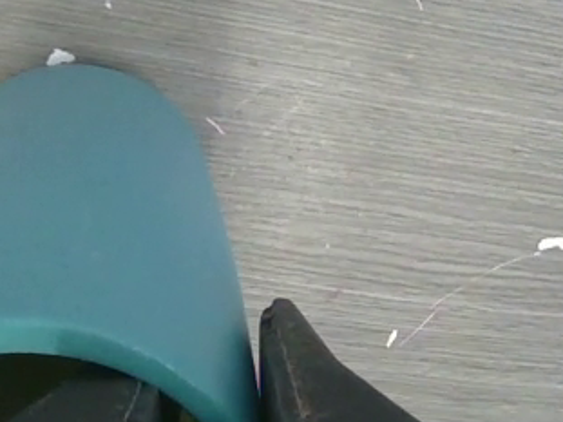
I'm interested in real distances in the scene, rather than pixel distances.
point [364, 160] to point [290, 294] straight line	2.5 inches
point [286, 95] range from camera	12.3 inches
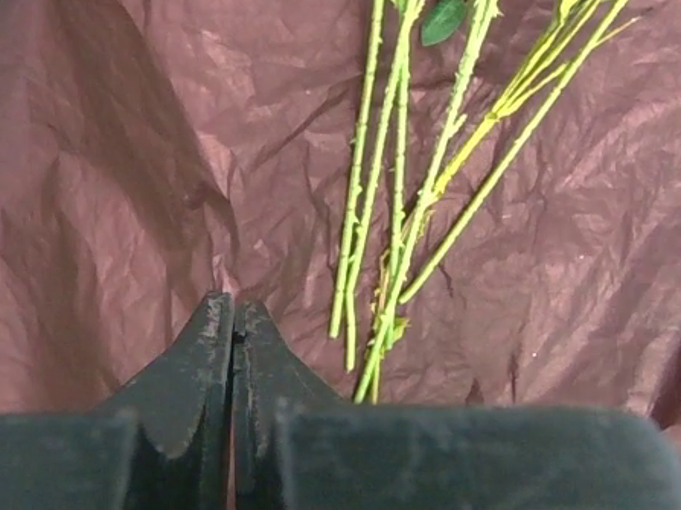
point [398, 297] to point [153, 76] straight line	8.1 inches
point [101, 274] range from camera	9.4 inches
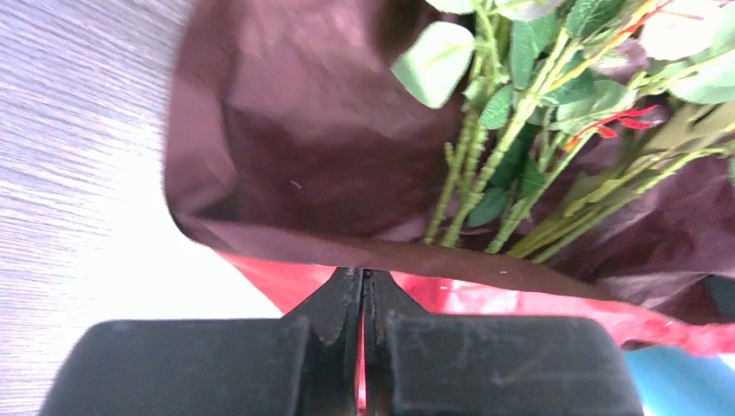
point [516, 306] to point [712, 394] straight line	12.1 inches
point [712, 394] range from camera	13.4 inches
